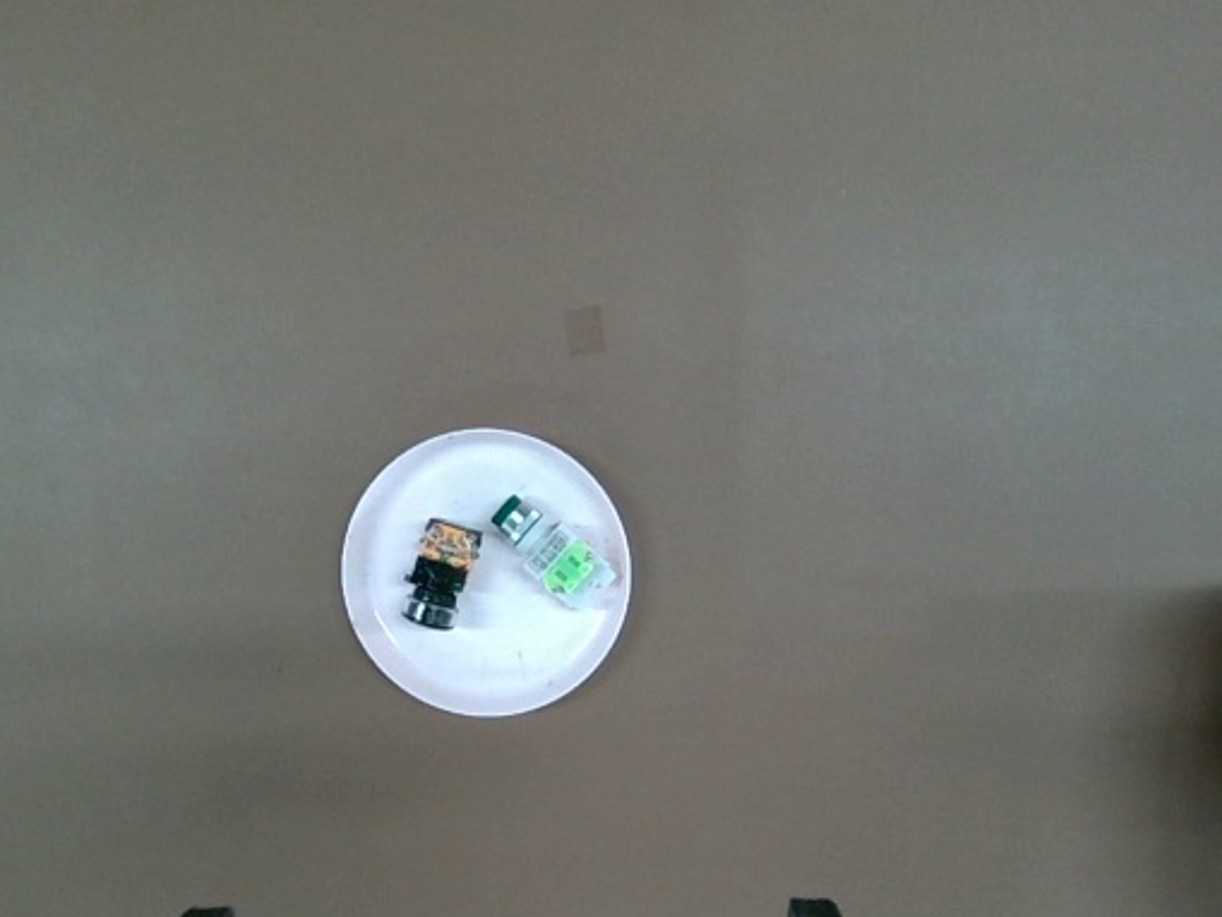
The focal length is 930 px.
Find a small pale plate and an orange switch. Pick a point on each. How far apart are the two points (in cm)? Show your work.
Small pale plate: pixel (500, 680), depth ≈ 61.8 cm
Orange switch: pixel (435, 572), depth ≈ 58.3 cm
Gap in the image plane ≈ 8.1 cm
Depth gap = 61.8 - 58.3 = 3.5 cm
Distance = sqrt(gap in the image plane^2 + depth gap^2) = sqrt(8.1^2 + 3.5^2) = 8.8 cm
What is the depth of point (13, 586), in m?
0.624
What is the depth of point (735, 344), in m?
0.591
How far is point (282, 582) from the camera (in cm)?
61.8
